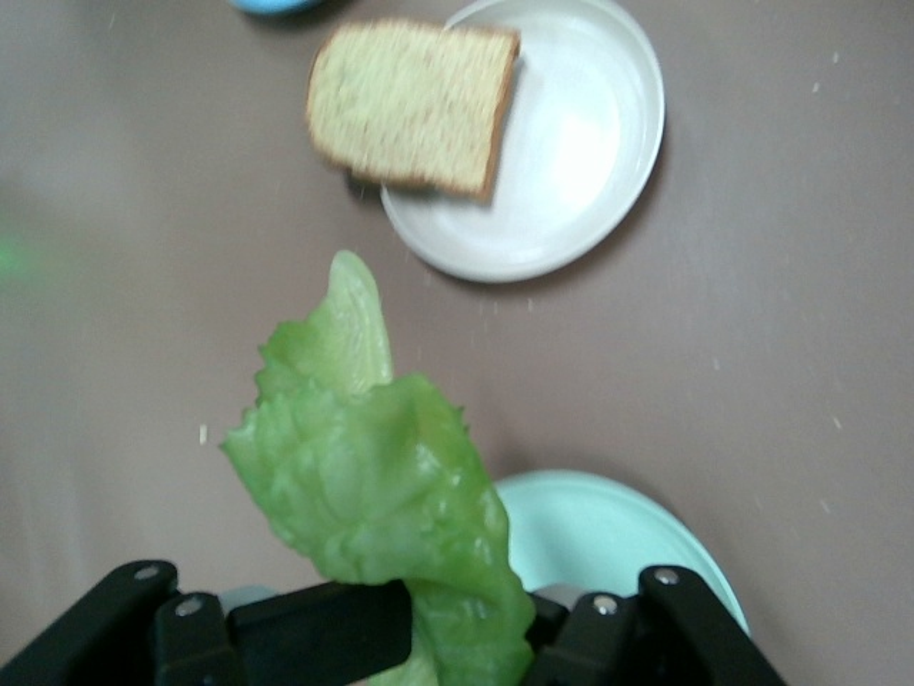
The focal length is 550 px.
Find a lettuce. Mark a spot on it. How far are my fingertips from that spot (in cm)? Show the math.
Where the fingertips would meet: at (424, 547), depth ≈ 16.4 cm
Lettuce: at (360, 465), depth ≈ 9.5 cm
Forward = object depth - fingertip depth = 9.5 - 16.4 = -6.9 cm
Right of the fingertips ≈ -0.6 cm
Down from the fingertips ≈ -3.9 cm
Straight-line distance = sqrt(forward^2 + right^2 + down^2) = sqrt((-6.9)^2 + (-0.6)^2 + (-3.9)^2) = 7.9 cm
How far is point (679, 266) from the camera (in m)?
0.342
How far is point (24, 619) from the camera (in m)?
0.541
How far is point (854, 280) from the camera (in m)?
0.305
